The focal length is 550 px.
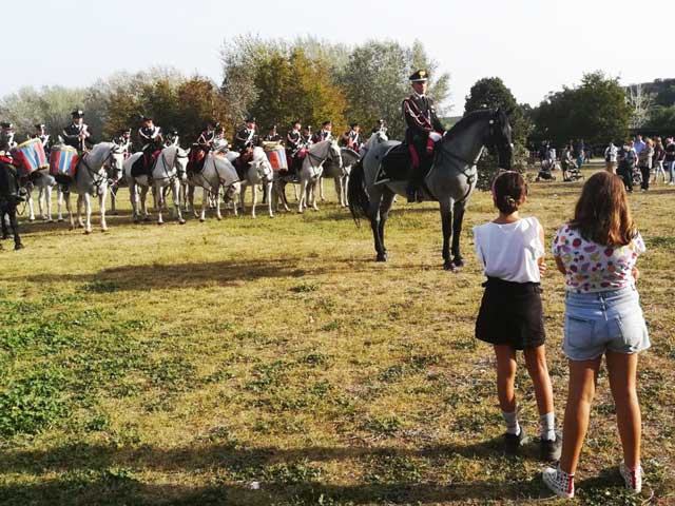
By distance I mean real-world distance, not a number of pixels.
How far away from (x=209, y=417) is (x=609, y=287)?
3473mm

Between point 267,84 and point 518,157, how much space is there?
25.8 meters

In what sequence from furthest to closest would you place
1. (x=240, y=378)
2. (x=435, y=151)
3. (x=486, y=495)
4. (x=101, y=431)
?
(x=435, y=151) → (x=240, y=378) → (x=101, y=431) → (x=486, y=495)

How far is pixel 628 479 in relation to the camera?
3.62 metres

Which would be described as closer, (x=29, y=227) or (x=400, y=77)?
(x=29, y=227)

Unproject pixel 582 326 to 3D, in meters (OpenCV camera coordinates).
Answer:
(1.52, 0.46, 3.43)

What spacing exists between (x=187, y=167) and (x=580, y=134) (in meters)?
41.7

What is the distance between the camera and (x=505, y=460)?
4.09 meters

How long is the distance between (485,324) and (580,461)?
1215 millimetres

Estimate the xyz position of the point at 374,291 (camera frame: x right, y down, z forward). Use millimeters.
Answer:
(596, 613, 8797)

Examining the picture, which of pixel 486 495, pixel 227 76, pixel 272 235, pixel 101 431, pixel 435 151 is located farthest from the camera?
pixel 227 76

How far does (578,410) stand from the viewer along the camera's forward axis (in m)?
3.50

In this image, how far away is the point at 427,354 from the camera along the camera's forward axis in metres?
6.17

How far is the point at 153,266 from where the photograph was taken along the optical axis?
37.0 feet

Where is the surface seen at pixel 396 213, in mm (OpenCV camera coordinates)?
(1796, -1213, 16953)

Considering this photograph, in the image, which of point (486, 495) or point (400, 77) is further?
point (400, 77)

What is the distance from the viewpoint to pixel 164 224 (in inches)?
667

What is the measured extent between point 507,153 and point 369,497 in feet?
22.1

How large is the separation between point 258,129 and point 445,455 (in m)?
40.5

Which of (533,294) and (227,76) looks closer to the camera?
(533,294)

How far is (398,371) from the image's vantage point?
18.9 feet

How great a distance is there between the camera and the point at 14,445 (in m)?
4.56

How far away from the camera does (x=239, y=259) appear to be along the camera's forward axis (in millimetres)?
11523
